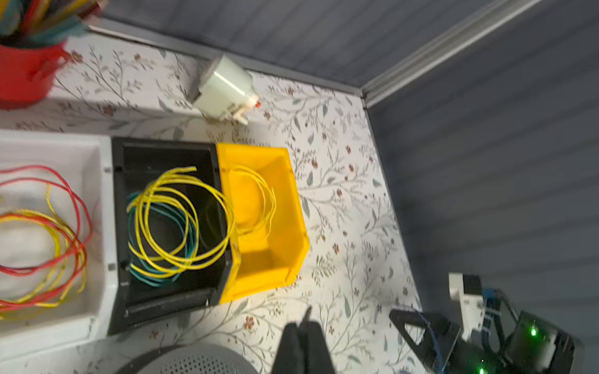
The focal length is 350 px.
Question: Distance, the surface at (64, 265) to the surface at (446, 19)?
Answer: 74.9 cm

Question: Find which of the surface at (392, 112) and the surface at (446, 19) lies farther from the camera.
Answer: The surface at (392, 112)

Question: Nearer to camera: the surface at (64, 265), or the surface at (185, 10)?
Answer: The surface at (64, 265)

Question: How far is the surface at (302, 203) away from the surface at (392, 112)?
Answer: 39.8 cm

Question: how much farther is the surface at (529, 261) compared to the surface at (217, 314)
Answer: 19.6 cm

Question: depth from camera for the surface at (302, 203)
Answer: 61.8 cm

